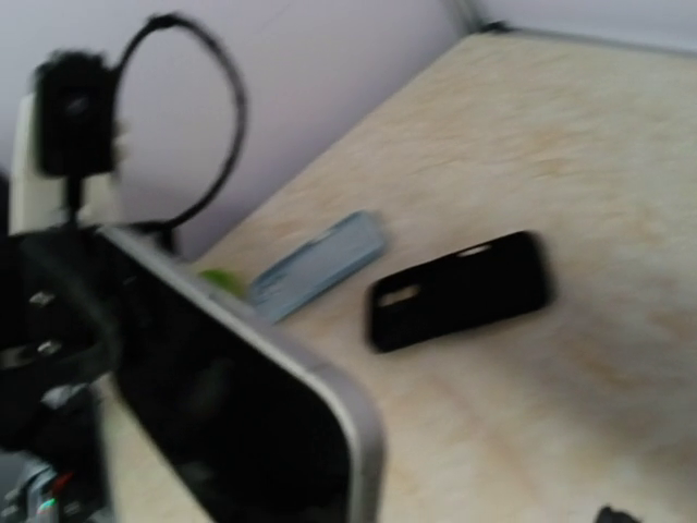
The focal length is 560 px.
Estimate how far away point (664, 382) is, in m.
0.30
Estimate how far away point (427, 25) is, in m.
0.79
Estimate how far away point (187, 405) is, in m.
0.14
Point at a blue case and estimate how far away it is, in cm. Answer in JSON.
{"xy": [352, 244], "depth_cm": 55.6}
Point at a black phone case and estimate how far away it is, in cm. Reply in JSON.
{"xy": [490, 282], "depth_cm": 42.1}
